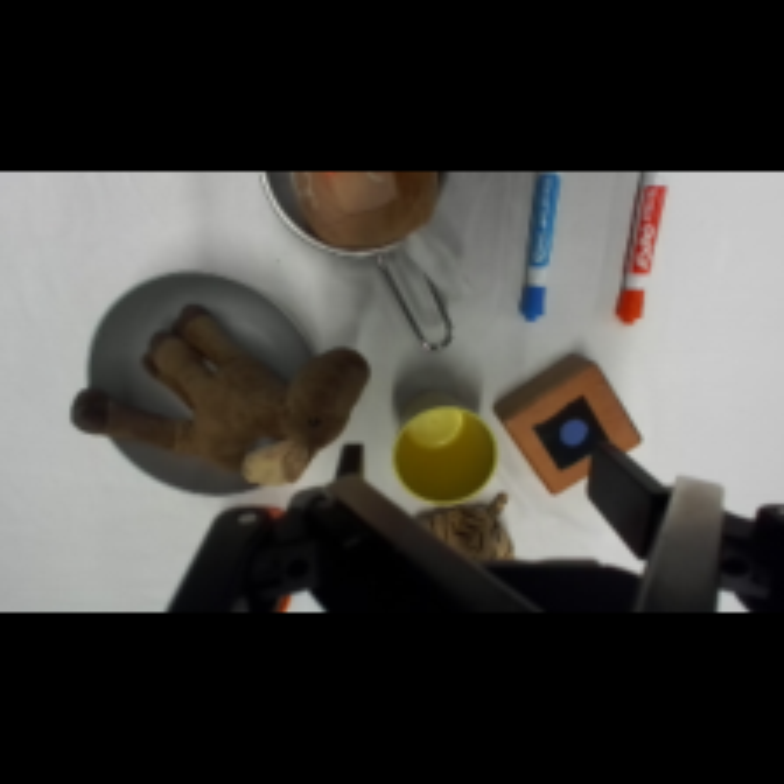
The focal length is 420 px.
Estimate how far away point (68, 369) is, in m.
0.38
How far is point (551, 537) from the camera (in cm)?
43.0
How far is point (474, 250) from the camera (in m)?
0.36
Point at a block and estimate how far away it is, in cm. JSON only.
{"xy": [558, 418], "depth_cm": 35.8}
